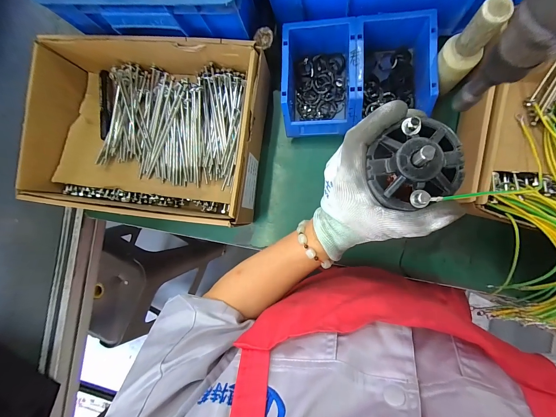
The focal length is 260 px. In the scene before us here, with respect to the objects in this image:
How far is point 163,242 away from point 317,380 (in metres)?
1.25

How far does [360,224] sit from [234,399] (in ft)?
0.54

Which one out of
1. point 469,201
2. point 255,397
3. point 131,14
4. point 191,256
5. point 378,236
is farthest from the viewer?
point 191,256

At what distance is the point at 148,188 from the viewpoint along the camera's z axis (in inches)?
17.41

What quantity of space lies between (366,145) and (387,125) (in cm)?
2.2

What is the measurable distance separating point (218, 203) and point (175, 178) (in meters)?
0.08

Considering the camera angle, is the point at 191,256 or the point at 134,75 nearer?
the point at 134,75

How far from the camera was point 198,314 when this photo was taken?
0.980ft

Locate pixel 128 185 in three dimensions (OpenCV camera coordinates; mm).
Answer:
(-249, -38, 446)

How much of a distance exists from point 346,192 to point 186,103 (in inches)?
13.06

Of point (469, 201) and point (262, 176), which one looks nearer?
point (469, 201)

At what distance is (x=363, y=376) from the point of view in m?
0.20

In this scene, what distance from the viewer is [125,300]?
0.80 metres

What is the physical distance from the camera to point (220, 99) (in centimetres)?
41.9

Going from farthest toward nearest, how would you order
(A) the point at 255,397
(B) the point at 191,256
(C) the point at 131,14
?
(B) the point at 191,256 > (C) the point at 131,14 > (A) the point at 255,397

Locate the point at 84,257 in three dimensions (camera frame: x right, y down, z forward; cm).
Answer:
(-39.0, 10.0, 54.5)

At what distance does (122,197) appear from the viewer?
17.97 inches

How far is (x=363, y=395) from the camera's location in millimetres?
188

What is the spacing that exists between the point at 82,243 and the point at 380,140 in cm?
59.1

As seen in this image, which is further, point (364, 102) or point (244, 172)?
point (364, 102)

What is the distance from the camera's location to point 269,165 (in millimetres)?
458

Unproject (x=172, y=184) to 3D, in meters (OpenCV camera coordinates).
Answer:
(-0.173, -0.041, 0.435)

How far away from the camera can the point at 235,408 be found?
0.18m
